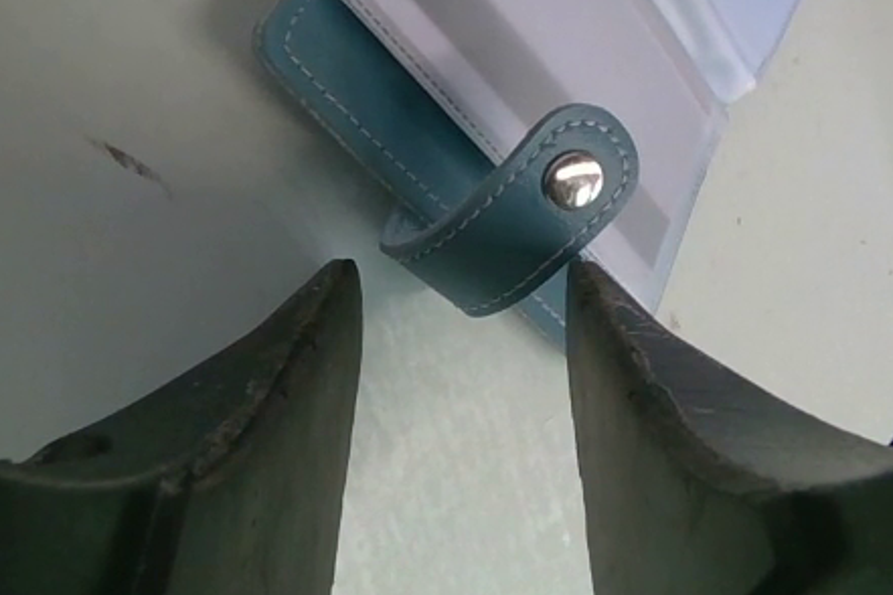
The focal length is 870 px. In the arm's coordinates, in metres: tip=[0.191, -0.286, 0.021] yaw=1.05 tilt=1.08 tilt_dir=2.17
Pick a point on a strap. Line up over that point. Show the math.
Strap: at (486, 256)
Spot straight below the gripper: (461, 282)
Offset right in the image ≈ -0.004 m
Offset up in the image ≈ 0.005 m
Image right, in the arm's axes = (cos(yaw), sin(yaw)) = (cos(1.05), sin(1.05)) = (0.498, 0.867)
Image up, in the arm's axes = (-sin(yaw), cos(yaw)) = (-0.867, 0.498)
Move = offset right × image right + offset up × image up = -0.004 × (0.498, 0.867) + 0.005 × (-0.867, 0.498) = (-0.006, -0.001) m
New position = tip + move = (0.191, -0.286) + (-0.006, -0.001) = (0.185, -0.287) m
Distance to move = √((-0.006)² + (-0.001)²) = 0.006 m
Lined up already (within 0.02 m)? 0.006 < 0.02, so yes
